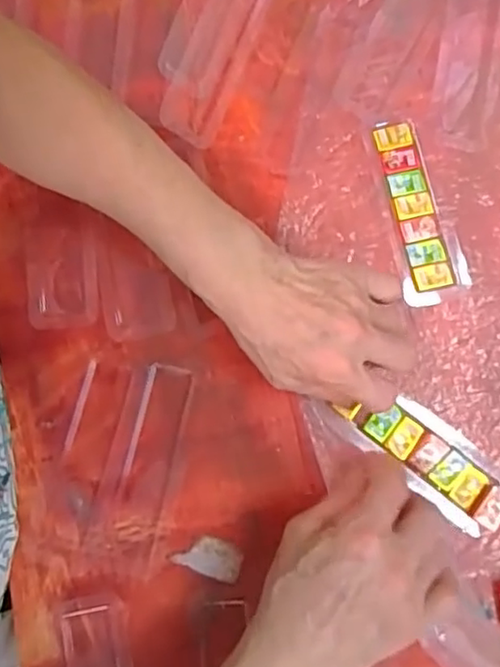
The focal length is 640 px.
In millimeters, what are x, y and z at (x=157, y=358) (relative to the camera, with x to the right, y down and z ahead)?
(-64, 15, 436)

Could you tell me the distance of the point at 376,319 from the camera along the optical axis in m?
0.396

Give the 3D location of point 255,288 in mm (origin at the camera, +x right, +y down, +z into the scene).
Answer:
(2, -28, 378)

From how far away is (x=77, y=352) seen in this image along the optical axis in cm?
43.4

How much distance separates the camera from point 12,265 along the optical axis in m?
0.436

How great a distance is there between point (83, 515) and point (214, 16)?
0.359 metres

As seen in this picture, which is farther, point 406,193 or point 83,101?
point 406,193

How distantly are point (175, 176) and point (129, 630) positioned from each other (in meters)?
0.287

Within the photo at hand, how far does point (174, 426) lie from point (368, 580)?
15.4cm

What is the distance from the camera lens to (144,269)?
44.3 cm

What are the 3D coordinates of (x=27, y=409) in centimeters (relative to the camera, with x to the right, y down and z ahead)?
(-15.0, 4.9, 43.2)

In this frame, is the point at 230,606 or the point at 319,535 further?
the point at 230,606

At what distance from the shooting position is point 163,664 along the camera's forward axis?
17.05 inches

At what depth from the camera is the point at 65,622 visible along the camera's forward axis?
425mm

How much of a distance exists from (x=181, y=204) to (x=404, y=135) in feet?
0.610

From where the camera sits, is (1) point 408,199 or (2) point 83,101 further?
(1) point 408,199

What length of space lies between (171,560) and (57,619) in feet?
0.267

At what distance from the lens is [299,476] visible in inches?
17.46

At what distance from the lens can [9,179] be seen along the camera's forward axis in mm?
442

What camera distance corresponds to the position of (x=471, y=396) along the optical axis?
1.491 feet

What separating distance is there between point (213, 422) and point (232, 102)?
0.227 meters
